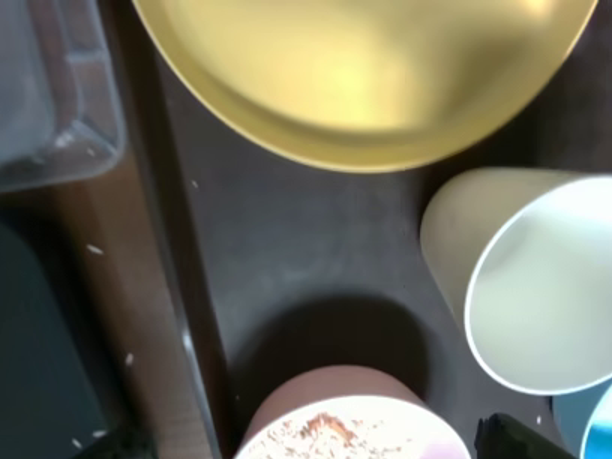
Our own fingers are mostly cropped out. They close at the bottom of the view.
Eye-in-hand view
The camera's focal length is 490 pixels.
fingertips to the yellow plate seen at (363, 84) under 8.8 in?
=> Yes.
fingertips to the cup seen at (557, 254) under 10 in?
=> Yes.
